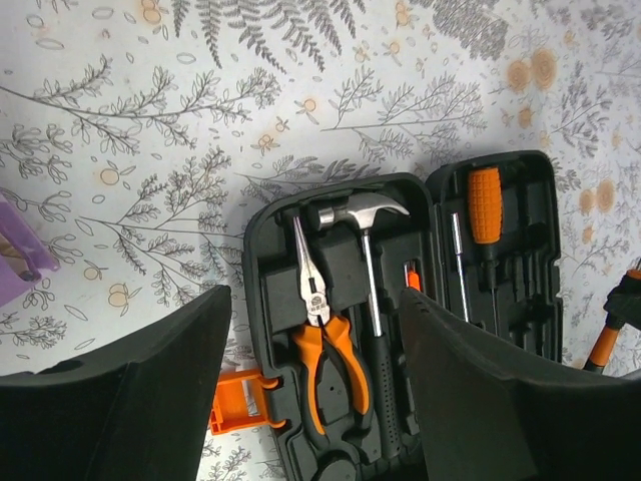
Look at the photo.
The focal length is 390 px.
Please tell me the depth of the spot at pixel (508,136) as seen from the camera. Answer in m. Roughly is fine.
Depth: 0.37m.
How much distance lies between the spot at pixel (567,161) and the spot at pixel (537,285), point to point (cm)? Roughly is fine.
Looks like 15cm.
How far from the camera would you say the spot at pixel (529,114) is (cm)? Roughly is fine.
It's 38cm away.
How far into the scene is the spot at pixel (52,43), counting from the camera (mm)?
Somewhere near 196mm.
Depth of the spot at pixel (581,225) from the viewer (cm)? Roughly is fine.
Its depth is about 44cm.
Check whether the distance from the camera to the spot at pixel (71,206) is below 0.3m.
yes
